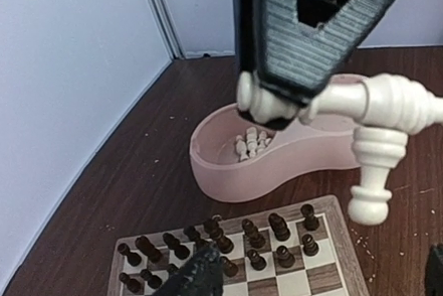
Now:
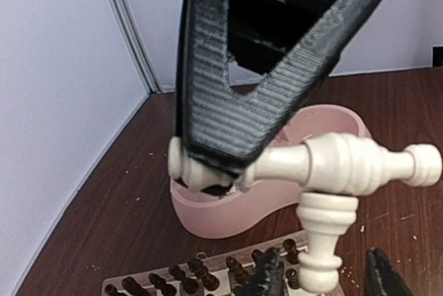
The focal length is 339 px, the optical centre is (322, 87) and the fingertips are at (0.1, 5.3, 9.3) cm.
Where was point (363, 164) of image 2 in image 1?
[413, 103]
